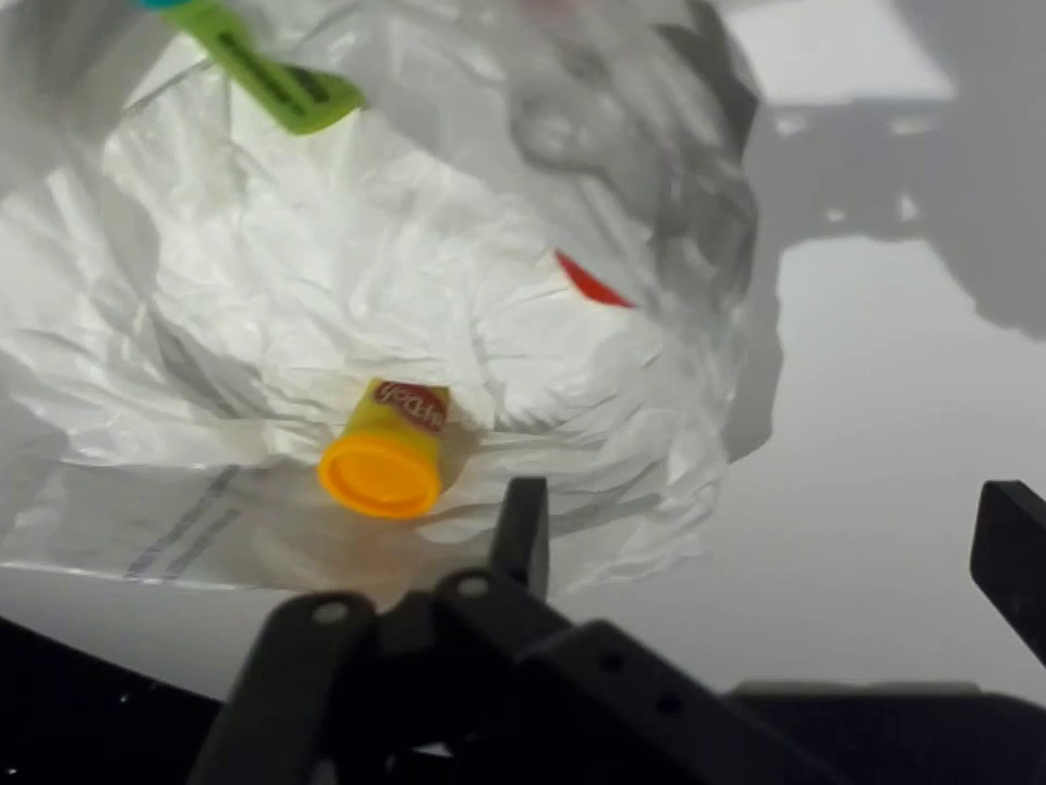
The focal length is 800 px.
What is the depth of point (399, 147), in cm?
28.6
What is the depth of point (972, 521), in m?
0.412
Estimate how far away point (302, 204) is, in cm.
30.6
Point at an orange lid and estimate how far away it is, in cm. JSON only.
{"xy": [379, 478], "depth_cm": 34.7}
